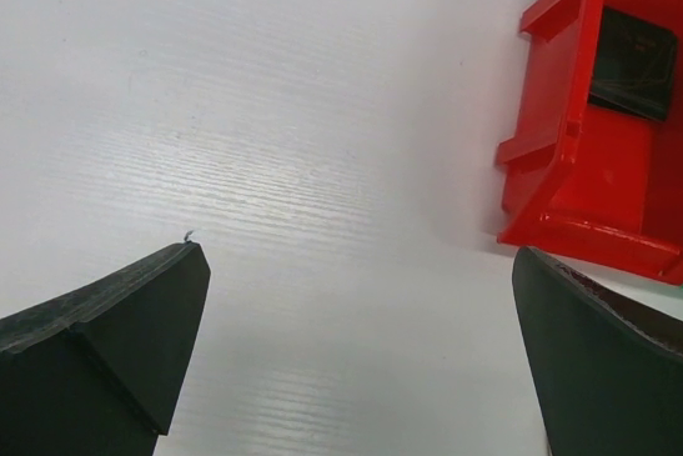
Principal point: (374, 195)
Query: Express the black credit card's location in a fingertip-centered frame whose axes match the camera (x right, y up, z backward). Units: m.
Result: [0.169, 0.100, -0.195]
